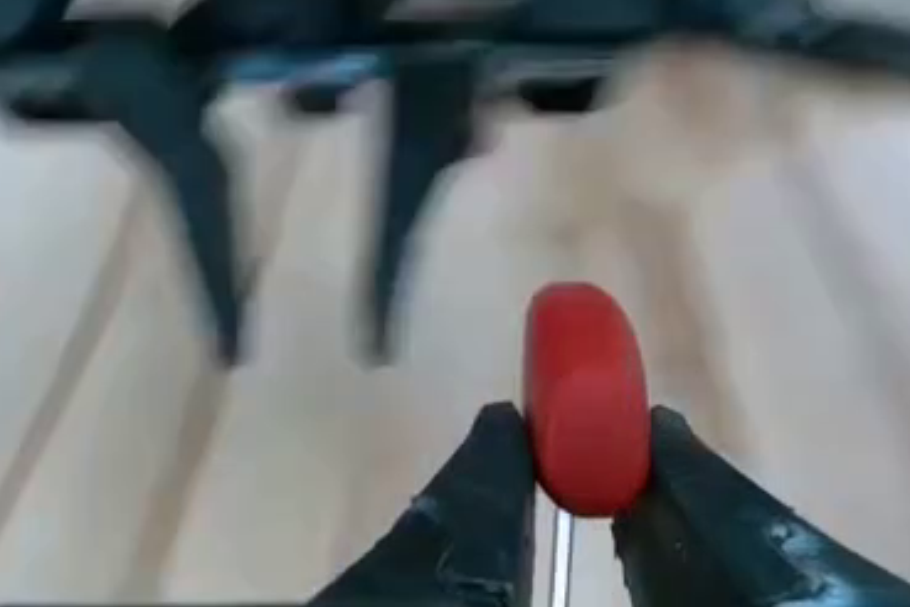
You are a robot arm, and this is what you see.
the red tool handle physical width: 1.4 centimetres.
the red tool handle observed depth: 8.8 centimetres.
